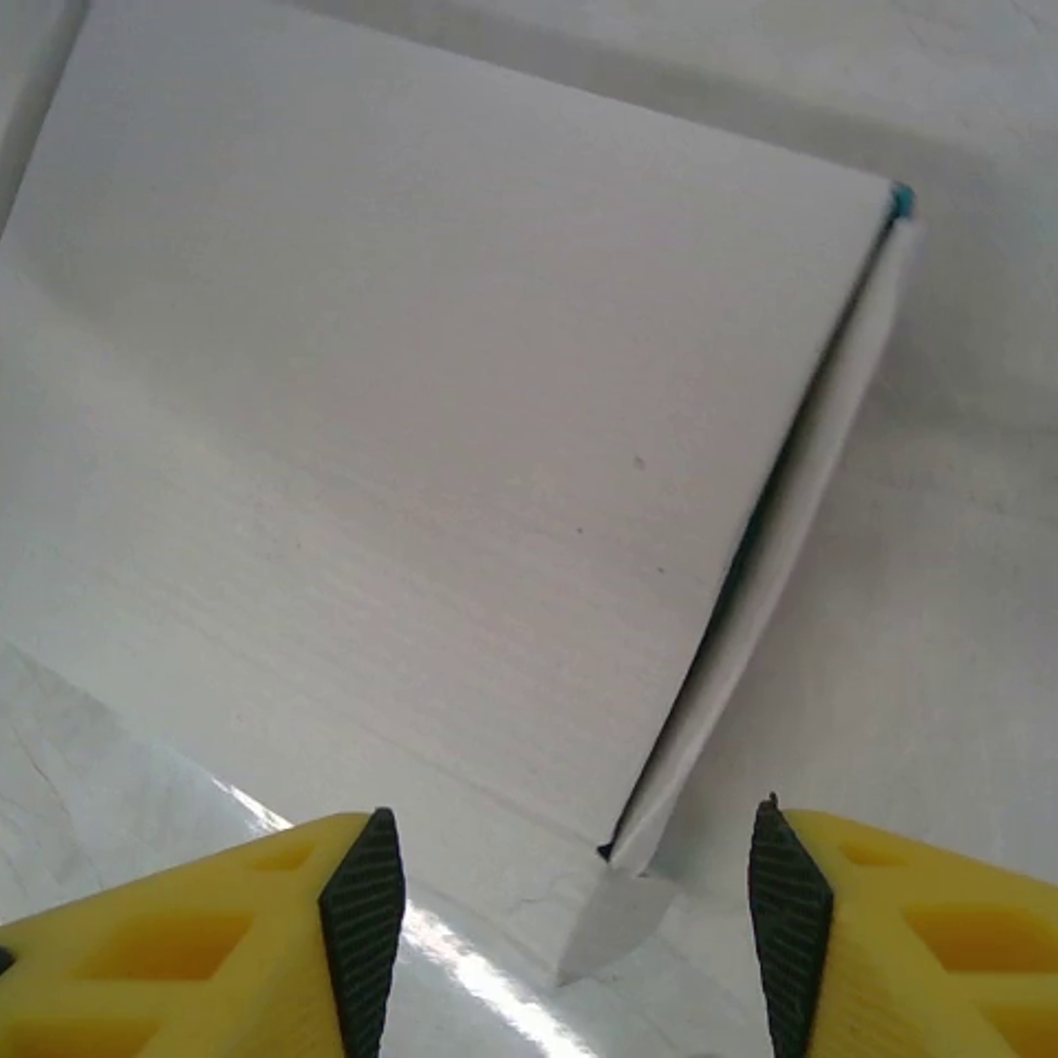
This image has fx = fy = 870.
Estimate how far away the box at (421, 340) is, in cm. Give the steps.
Actual size ~ 15.9 cm
Edges: (246, 785), (528, 69)
Apparent size = sqrt((528 - 246)**2 + (785 - 69)**2) = 770 px
Distance = focal length * actual size / apparent size = 870 * 15.9 / 770 = 18.0 cm
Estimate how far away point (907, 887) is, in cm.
7.1
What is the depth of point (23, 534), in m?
0.20
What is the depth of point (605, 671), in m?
0.16
